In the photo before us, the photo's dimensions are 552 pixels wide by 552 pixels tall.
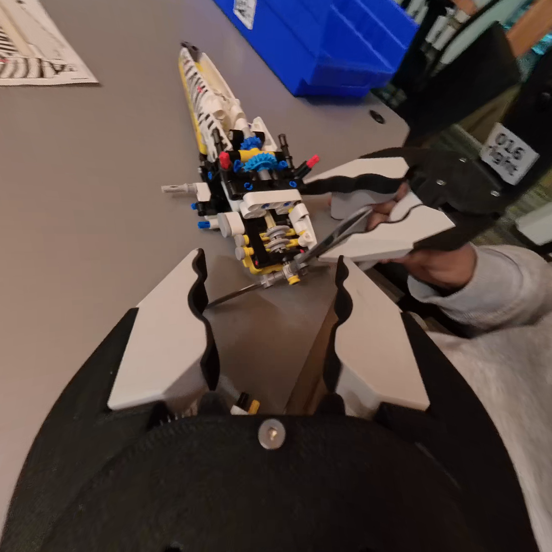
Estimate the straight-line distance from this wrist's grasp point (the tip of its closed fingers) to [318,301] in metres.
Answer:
0.06

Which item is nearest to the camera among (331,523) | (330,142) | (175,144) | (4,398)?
(331,523)

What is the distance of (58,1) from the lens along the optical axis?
22.0cm

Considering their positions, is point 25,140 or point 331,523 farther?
point 25,140

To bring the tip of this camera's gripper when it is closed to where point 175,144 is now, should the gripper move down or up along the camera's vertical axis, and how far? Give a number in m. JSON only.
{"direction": "up", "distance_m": 0.100}

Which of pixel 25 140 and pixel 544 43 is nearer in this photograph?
pixel 25 140

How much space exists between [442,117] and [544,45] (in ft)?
11.31

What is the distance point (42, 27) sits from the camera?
199mm

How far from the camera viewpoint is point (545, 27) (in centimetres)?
153.9

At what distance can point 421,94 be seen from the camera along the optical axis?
2.01 meters

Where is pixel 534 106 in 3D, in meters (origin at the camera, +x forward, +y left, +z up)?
(0.144, -0.161, 0.106)

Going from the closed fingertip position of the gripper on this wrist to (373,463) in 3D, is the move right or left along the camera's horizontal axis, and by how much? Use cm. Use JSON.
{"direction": "right", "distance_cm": 1.9}

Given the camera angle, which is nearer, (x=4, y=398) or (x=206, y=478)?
(x=206, y=478)

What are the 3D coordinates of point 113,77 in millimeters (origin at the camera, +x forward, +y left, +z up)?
(207, 145, 177)

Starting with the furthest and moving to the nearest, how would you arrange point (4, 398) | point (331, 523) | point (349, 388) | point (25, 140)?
point (25, 140) → point (4, 398) → point (349, 388) → point (331, 523)

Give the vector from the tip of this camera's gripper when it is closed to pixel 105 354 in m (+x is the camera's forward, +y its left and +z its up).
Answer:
(-0.081, 0.052, -0.038)

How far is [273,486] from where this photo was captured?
0.04m

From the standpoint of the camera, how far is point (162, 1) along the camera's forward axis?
291 millimetres

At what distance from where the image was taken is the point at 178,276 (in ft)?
0.34

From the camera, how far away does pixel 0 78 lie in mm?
164

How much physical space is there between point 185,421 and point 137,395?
0.02 m

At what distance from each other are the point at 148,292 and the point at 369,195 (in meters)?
0.20

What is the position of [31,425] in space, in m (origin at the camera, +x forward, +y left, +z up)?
(0.102, 0.107, -0.066)

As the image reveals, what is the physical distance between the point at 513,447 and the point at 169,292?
0.728ft

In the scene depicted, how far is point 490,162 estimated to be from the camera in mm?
187

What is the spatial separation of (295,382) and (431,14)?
6.521 feet
